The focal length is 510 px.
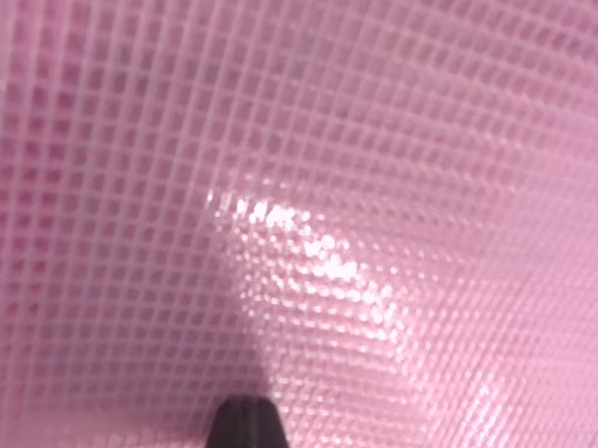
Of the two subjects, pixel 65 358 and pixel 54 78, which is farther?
pixel 65 358

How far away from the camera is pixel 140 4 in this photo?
0.189 ft

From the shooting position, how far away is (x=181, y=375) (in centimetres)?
8.9

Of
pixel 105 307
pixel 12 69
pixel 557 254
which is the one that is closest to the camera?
pixel 12 69

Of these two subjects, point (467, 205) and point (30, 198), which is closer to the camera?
point (30, 198)

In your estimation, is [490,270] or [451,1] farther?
[490,270]

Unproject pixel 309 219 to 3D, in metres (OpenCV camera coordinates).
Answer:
(0.001, -0.001, 0.080)

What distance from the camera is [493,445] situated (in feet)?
0.40

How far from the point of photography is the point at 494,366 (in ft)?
0.36

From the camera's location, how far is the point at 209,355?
0.290 ft

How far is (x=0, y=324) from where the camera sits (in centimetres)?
7.3

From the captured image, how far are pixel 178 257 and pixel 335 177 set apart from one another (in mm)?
26

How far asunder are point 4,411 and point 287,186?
0.181 ft

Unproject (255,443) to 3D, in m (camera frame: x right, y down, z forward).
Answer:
(-0.007, 0.032, 0.086)

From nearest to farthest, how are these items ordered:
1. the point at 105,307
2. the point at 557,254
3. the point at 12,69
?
1. the point at 12,69
2. the point at 105,307
3. the point at 557,254

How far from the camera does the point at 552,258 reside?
99 millimetres

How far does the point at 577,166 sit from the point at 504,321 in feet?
0.10

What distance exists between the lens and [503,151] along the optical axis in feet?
0.28

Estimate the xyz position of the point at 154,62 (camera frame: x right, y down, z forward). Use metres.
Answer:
(-0.018, -0.019, 0.061)

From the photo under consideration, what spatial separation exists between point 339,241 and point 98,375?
0.142 ft

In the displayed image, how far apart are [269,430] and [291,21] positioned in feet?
0.20

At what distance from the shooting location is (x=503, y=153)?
84mm

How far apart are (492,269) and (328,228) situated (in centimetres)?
3.4
